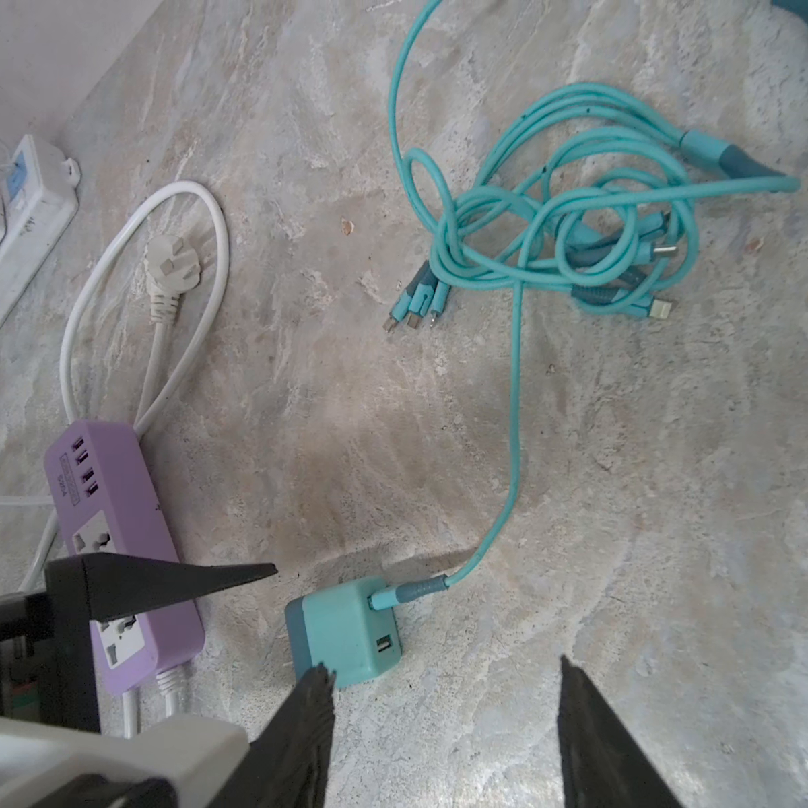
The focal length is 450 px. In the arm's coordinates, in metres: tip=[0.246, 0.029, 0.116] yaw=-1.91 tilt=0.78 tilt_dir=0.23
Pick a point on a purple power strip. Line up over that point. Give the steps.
Purple power strip: pixel (114, 533)
Going straight down, the gripper lands at: (560, 606)
Error right in the picture ~ -0.255 m
Error up in the picture ~ 0.027 m
Picture right, in the arm's axes = (cos(yaw), sin(yaw)) = (cos(-1.91), sin(-1.91)) = (-0.333, -0.943)
Picture up, in the arm's axes = (-sin(yaw), cos(yaw)) = (0.943, -0.333)
Move = error right * picture right + error up * picture up = -0.255 * (-0.333, -0.943) + 0.027 * (0.943, -0.333) = (0.110, 0.231) m
New position = tip + move = (0.246, 0.029) + (0.110, 0.231) = (0.356, 0.260) m
Distance to move = sqrt(0.110**2 + 0.231**2) = 0.256 m
Lined up before moving (within 0.02 m)? 0.256 >= 0.02, so no
